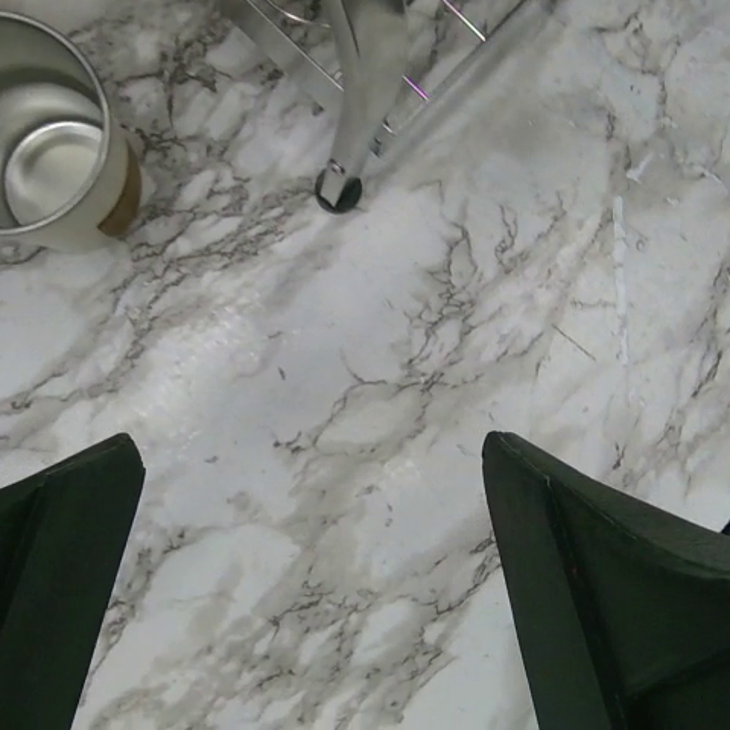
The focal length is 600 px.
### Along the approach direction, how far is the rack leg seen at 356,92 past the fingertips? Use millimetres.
~88 mm

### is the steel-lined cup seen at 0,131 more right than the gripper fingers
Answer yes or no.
No

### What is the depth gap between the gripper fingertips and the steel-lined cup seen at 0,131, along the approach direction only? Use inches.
~7.0 in

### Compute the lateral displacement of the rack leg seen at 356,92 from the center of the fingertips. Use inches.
0.5 in to the right

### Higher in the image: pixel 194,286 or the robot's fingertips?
Pixel 194,286

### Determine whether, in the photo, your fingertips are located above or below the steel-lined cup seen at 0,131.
Below

